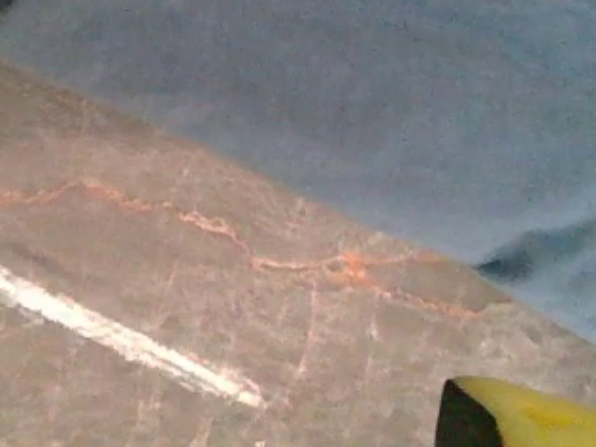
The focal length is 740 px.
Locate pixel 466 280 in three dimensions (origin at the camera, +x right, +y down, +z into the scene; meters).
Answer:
(0.045, 0.015, 0.217)

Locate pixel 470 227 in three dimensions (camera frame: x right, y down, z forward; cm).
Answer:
(4.5, 0.0, 20.9)

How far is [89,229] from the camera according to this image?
0.168 metres

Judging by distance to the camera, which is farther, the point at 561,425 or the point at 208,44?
the point at 208,44

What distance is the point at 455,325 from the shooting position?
0.222 meters

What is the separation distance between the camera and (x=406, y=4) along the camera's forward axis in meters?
0.175

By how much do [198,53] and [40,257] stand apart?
5.9 centimetres

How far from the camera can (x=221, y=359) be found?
0.197 meters

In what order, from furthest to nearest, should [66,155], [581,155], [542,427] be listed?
1. [581,155]
2. [66,155]
3. [542,427]

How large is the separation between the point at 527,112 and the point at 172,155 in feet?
0.306

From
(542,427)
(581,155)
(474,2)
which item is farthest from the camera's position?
(581,155)

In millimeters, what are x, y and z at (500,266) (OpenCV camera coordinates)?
(54, 11, 218)

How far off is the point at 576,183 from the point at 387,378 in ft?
0.243

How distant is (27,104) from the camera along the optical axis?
151mm

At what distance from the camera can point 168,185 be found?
0.561 feet

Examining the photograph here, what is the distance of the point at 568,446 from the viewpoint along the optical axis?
0.257 feet

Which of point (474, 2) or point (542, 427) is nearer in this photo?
point (542, 427)

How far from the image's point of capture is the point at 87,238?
16.9 cm

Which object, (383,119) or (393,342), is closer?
(383,119)

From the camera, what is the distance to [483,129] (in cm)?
19.7

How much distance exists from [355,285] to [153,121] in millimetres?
73

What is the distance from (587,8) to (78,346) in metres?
0.152

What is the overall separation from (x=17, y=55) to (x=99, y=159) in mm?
30
